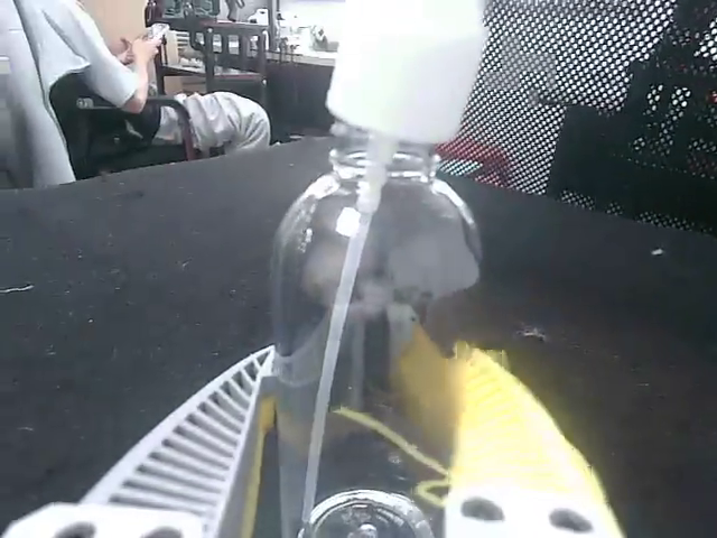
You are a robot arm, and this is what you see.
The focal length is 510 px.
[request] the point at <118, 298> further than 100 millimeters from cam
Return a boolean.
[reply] true
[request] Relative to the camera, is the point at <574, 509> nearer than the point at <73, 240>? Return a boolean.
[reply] true
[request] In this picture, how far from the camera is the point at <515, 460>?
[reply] 87 millimeters
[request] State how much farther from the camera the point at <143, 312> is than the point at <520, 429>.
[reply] 233 millimeters
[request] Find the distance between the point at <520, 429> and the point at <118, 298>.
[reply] 306 millimeters
